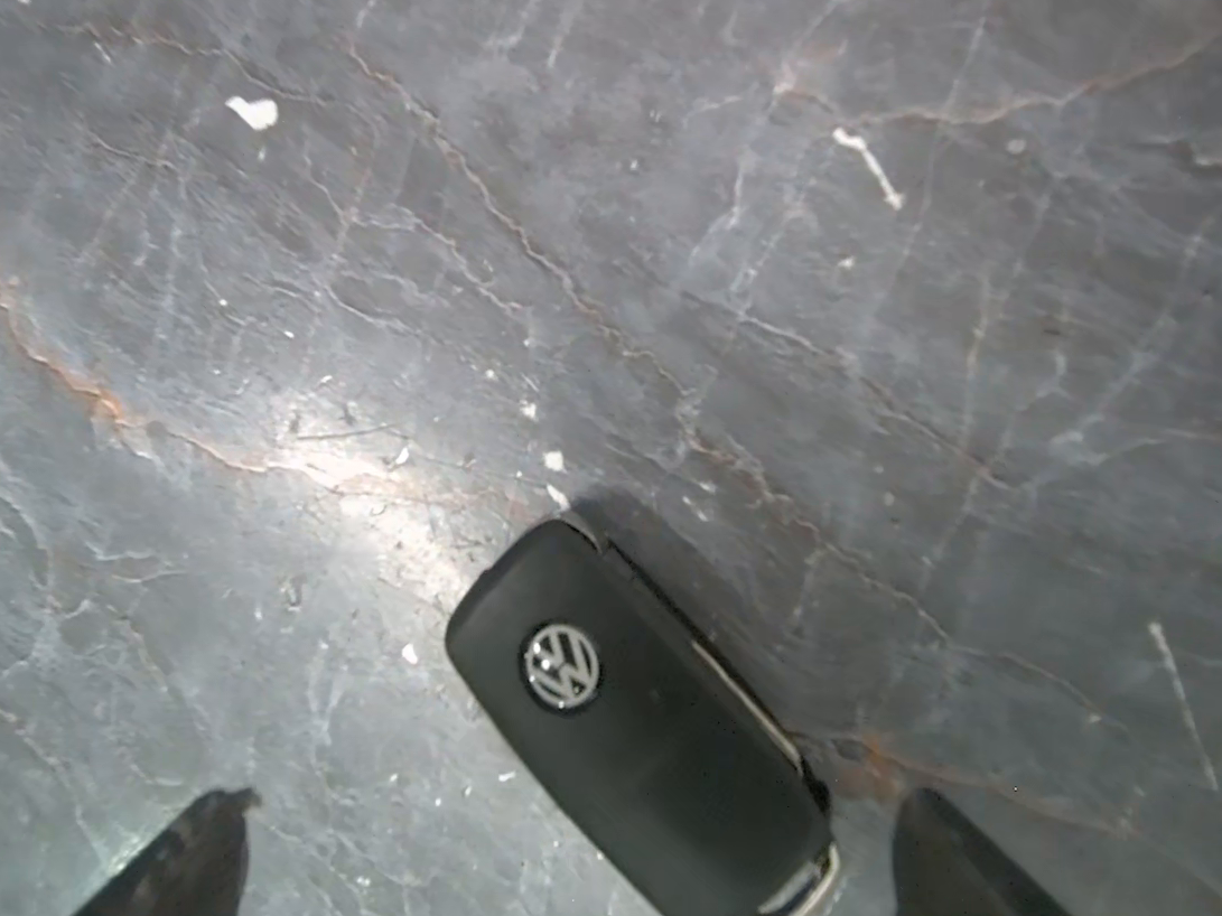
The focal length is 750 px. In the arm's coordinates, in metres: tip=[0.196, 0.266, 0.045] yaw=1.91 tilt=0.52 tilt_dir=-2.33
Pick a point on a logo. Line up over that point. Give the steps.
Logo: at (559, 652)
Going straight down, the gripper lands at: (610, 735)
Offset right in the picture ≈ -0.009 m
Offset up in the picture ≈ 0.012 m
Picture right, in the arm's axes = (cos(yaw), sin(yaw)) = (cos(1.91), sin(1.91)) = (-0.333, 0.943)
Picture up, in the arm's axes = (-sin(yaw), cos(yaw)) = (-0.943, -0.333)
Move = offset right × picture right + offset up × picture up = -0.009 × (-0.333, 0.943) + 0.012 × (-0.943, -0.333) = (-0.008, -0.012) m
Goal = tip + move = (0.196, 0.266) + (-0.008, -0.012) = (0.188, 0.254) m
Length of the move = √((-0.008)² + (-0.012)²) = 0.014 m
Lined up before the move (within 0.02 m)? 0.014 < 0.02, so yes
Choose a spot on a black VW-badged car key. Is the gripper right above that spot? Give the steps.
Black VW-badged car key: at (663, 759)
Going straight down, the gripper lands at: (610, 735)
Offset right in the picture ≈ 0.008 m
Offset up in the picture ≈ -0.003 m
Picture right, in the arm's axes = (cos(yaw), sin(yaw)) = (cos(1.91), sin(1.91)) = (-0.333, 0.943)
Picture up, in the arm's axes = (-sin(yaw), cos(yaw)) = (-0.943, -0.333)
Move = offset right × picture right + offset up × picture up = 0.008 × (-0.333, 0.943) + (-0.003) × (-0.943, -0.333) = (0.000, 0.009) m
Goal = tip + move = (0.196, 0.266) + (0.000, 0.009) = (0.196, 0.275) m
Length of the move = √(0.000² + 0.009²) = 0.009 m
Lined up (within 0.02 m)? 0.009 < 0.02, so yes
